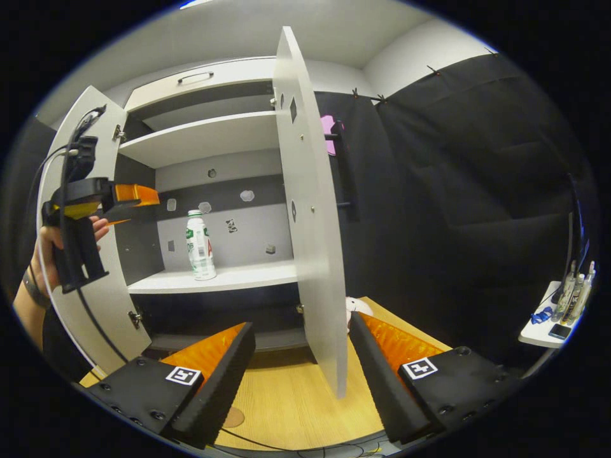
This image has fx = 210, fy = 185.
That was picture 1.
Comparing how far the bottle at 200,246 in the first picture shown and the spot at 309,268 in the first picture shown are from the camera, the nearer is the spot at 309,268 in the first picture shown.
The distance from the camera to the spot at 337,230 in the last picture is 19 cm.
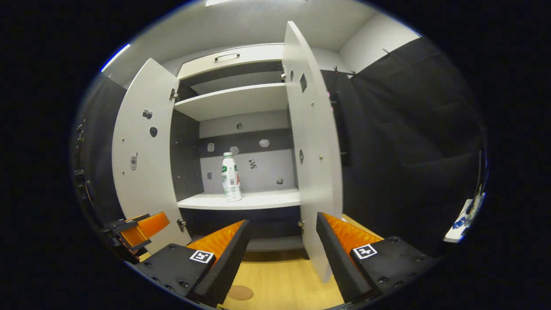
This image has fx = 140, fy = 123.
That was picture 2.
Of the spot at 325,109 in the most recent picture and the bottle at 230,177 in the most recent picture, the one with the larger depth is the bottle at 230,177 in the most recent picture.
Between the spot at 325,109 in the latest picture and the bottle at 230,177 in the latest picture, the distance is 44 cm.
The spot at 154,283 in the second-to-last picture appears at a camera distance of 44 cm.
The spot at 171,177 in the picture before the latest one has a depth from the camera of 64 cm.
